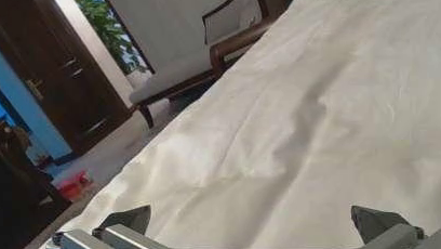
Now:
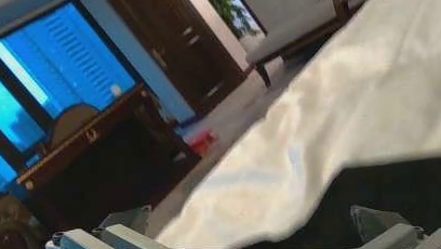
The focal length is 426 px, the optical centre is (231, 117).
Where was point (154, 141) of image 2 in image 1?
[15, 183]
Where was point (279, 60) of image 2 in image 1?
[164, 101]
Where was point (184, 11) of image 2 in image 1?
[68, 41]
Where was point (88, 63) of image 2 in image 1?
out of view
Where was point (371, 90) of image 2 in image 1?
[176, 216]
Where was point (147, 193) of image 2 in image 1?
[2, 243]
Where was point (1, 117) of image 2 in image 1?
out of view
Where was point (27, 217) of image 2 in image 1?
out of view
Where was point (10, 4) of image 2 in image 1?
out of view
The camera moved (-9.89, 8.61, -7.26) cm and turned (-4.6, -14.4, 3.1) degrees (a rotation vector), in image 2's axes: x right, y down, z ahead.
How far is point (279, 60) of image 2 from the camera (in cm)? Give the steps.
Same point in image 1: (164, 101)
Lens distortion: small
With the camera's turn undone = (164, 101) rotated by (4.6, 14.4, -3.1) degrees = (270, 67)
Parallax in x = 270 - 279 = -9 px, too small to triangulate
Depth by eye ≈ 474.3 cm
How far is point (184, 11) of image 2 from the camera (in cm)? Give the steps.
Same point in image 1: (68, 41)
Lens distortion: small
With the camera's turn undone = (68, 41) rotated by (4.6, 14.4, -3.1) degrees = (176, 17)
Parallax in x = 176 - 184 = -8 px, too small to triangulate
Depth by eye ≈ 525.6 cm
